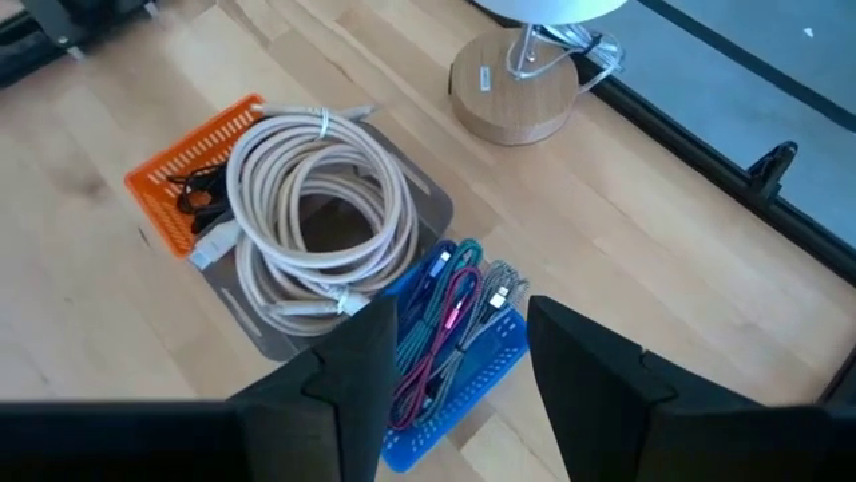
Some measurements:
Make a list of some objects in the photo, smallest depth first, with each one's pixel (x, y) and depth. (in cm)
coiled white cable: [292, 153]; 34.4 cm
pink cable: [417, 378]; 36.3 cm
teal cable: [413, 346]; 36.7 cm
blue cable: [413, 299]; 37.5 cm
blue plastic basket: [498, 350]; 37.6 cm
gray plastic tray: [435, 208]; 37.8 cm
orange plastic basket: [211, 142]; 44.5 cm
black cable: [202, 196]; 44.9 cm
table lamp: [522, 85]; 47.1 cm
coiled white cable: [603, 48]; 49.1 cm

